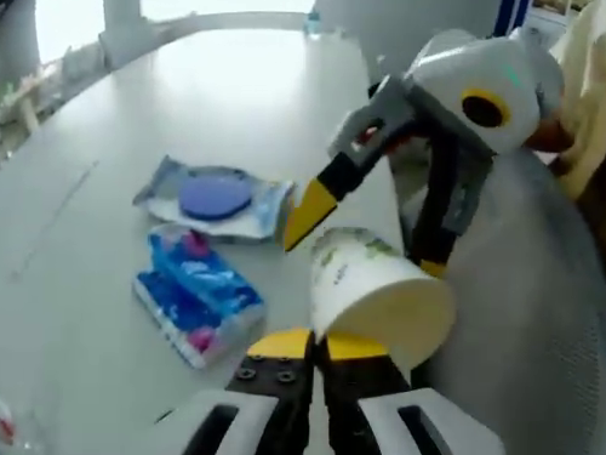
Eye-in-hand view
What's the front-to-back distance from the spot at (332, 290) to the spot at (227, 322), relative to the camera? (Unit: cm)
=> 8.3 cm.
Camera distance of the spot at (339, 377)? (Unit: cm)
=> 6.9 cm.
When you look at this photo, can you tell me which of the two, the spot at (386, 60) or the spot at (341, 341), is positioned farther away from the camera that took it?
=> The spot at (386, 60).
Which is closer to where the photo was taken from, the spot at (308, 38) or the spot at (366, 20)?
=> The spot at (308, 38).
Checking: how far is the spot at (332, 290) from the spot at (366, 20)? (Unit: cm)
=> 215.3 cm.
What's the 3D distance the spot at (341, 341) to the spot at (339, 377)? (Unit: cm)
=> 2.4 cm.
